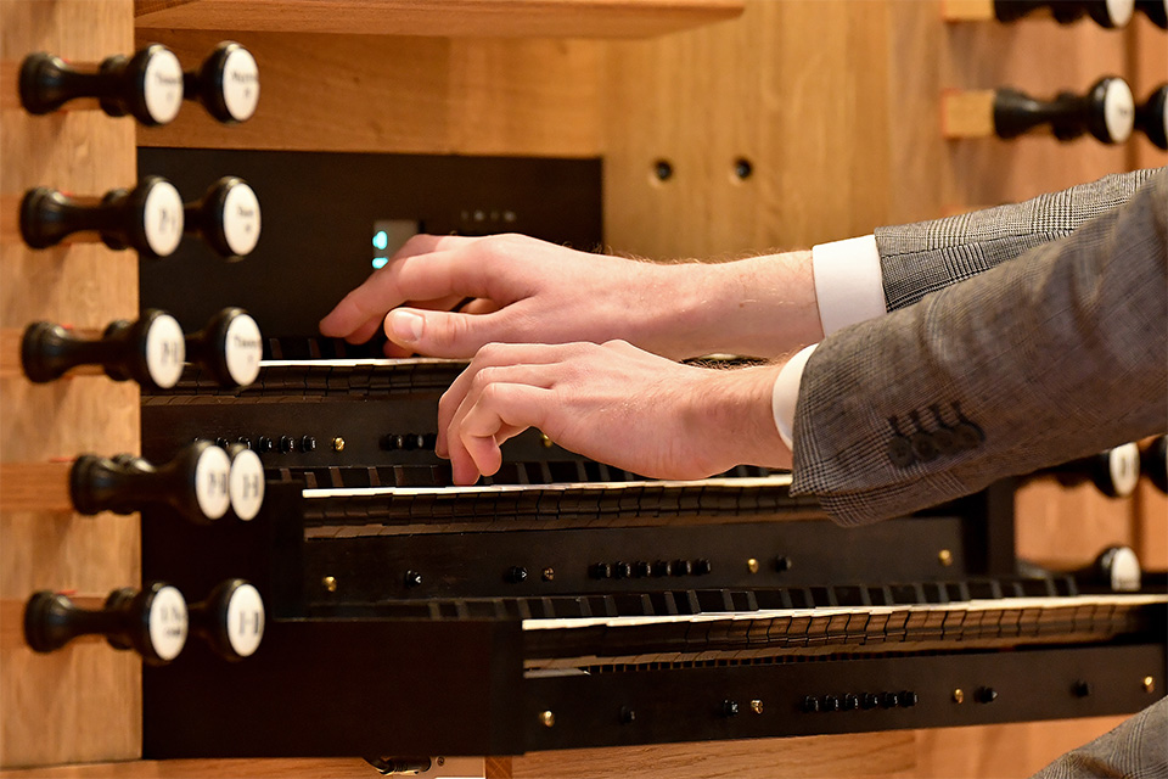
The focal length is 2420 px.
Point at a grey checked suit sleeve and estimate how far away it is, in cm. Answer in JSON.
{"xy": [988, 236], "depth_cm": 135.3}
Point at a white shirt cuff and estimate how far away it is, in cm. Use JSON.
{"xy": [789, 394], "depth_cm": 112.4}
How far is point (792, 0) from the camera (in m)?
1.630
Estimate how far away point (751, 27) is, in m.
1.656
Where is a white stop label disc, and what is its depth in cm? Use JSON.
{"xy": [163, 87], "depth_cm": 120.7}
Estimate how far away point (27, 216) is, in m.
1.213
